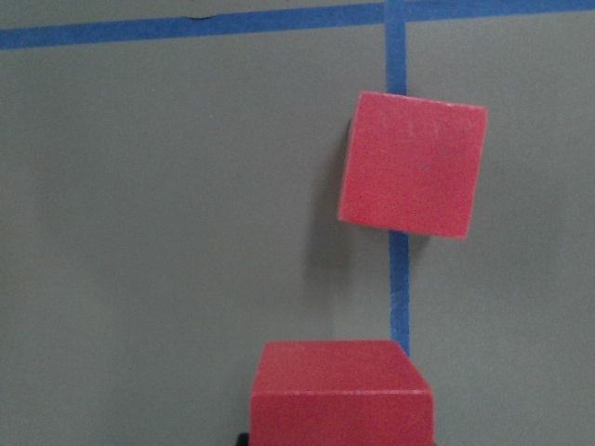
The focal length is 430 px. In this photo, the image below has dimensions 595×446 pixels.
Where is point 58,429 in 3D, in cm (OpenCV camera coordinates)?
(-13.3, 11.6, 23.7)

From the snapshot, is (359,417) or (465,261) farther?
(465,261)

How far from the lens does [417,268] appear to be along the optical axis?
21.7cm

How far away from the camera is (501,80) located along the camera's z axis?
0.21 m

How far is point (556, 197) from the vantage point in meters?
0.21

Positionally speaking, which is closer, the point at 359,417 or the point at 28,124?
the point at 359,417

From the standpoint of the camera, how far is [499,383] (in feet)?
0.72

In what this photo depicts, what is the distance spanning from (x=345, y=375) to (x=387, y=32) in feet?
0.54

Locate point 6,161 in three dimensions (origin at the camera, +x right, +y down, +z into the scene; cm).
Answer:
(-15.5, -3.2, 22.8)

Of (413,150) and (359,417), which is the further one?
(413,150)

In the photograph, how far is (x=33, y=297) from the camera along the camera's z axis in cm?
23.2

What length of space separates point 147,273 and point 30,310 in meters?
0.07

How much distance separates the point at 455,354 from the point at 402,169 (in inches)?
4.27

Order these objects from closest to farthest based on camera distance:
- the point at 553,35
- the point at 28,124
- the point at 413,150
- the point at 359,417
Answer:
the point at 359,417 < the point at 413,150 < the point at 553,35 < the point at 28,124

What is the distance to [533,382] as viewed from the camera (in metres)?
0.22

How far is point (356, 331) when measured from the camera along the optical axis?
0.22 meters

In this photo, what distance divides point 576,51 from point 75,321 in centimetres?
28.9

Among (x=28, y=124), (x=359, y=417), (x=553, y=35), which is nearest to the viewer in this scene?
(x=359, y=417)

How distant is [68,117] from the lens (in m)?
0.22

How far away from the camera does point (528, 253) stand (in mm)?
213

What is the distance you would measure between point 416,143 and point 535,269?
10.1 cm

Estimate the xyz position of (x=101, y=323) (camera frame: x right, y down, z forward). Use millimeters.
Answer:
(-105, 55, 231)

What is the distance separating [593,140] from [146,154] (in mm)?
223
